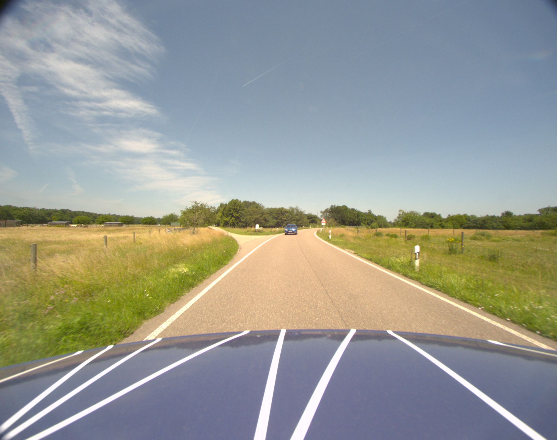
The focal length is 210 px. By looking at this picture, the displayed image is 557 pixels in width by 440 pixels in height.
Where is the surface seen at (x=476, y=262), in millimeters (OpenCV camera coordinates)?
(10574, 2269, 10713)

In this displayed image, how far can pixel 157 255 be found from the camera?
29.1ft

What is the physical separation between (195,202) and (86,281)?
44224 mm

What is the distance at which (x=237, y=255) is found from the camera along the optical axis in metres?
11.5

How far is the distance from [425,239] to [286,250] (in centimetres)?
2332

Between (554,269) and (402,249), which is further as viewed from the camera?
(402,249)

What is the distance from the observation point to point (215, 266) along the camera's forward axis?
311 inches

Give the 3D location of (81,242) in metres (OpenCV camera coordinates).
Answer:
(-15.70, 1.84, 16.85)

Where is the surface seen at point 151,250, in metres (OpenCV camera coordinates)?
(-6.21, 1.52, 10.25)

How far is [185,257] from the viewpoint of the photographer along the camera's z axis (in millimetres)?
8182

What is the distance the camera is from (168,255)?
29.9ft

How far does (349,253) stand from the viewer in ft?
41.2

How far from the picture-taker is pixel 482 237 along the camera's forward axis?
2912 cm

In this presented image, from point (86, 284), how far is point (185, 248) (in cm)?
587

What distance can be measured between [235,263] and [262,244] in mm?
8489

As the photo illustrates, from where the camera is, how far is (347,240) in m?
20.1

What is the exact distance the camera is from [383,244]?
18.8 meters

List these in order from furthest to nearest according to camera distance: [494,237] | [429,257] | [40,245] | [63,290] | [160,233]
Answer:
[494,237] > [160,233] > [40,245] > [429,257] > [63,290]

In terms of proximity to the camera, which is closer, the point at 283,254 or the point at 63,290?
the point at 63,290

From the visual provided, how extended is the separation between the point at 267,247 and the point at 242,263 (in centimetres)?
596

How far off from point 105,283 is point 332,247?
12.8m

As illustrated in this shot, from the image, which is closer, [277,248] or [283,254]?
[283,254]

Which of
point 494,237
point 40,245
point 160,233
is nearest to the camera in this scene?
point 40,245
